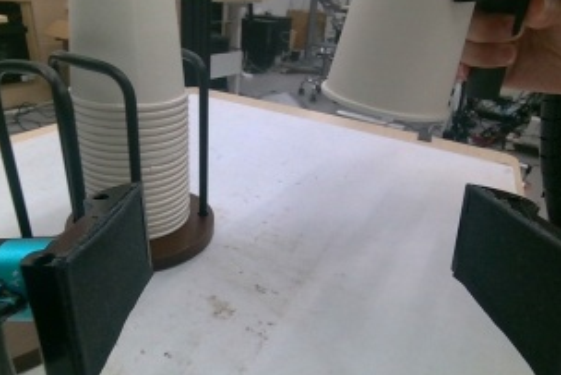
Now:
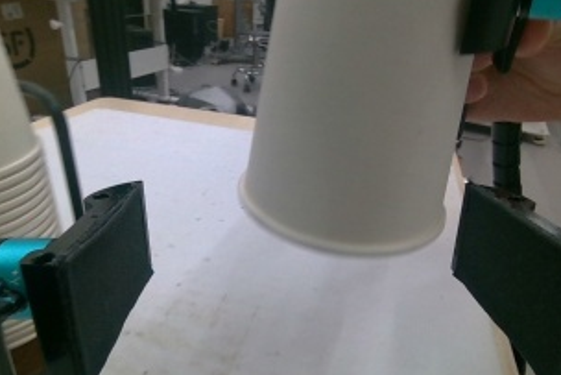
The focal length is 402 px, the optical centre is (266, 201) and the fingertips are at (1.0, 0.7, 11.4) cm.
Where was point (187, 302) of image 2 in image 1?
[271, 233]
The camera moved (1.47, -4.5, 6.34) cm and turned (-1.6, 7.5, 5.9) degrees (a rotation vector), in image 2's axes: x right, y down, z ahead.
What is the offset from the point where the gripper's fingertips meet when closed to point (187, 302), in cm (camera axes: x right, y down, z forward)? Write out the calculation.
Match in image 1: (271, 233)
Lens distortion: small
With the camera's turn undone = (271, 233) rotated by (1.6, -7.5, -5.9) degrees = (221, 224)
Parallax in y = 224 - 302 = -78 px
Pixels from centre = 224 - 201 = 23 px
Depth = (focal length × move down - pixels from centre × move ahead) / parallax = (402 × (-4.5) - 23 × 6.34) / (-78) = (-1809 - 145.82) / (-78) = -1954.82 / (-78) = 25.1 cm
Right of the camera = (x - centre x) × depth / focal length = (187 - 266) × 25.1 / 402 = -4.9 cm
Down from the camera = (y - centre y) × depth / focal length = (302 - 201) × 25.1 / 402 = 6.3 cm
Offset = (right, down, depth) - fingertips = (-4.9, 6.3, 25.1) - (1.0, 0.7, 11.4) = (-5.9, 5.6, 13.7) cm
Would the fingertips close on that exact spot? no
